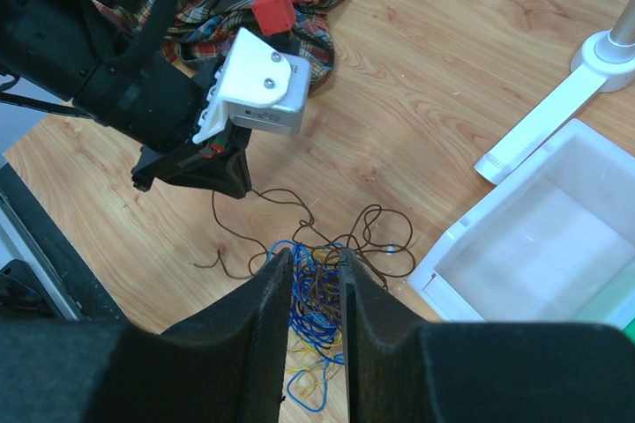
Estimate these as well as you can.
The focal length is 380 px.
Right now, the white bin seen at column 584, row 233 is 29.6 cm from the gripper tips.
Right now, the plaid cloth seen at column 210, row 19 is 40.5 cm from the gripper tips.
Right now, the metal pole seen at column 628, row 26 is 37.6 cm from the gripper tips.
